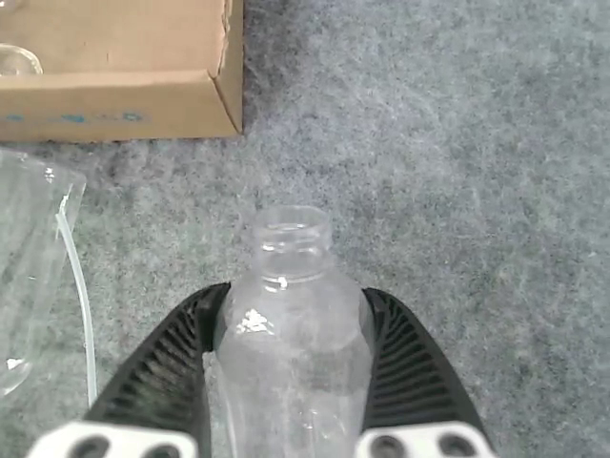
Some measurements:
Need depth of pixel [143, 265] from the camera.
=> That's 19.0 cm.
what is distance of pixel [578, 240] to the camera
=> Pixel [578, 240] sits about 17.9 cm away.
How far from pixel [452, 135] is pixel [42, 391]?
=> 20.9 cm
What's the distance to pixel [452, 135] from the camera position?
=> About 18.8 cm.
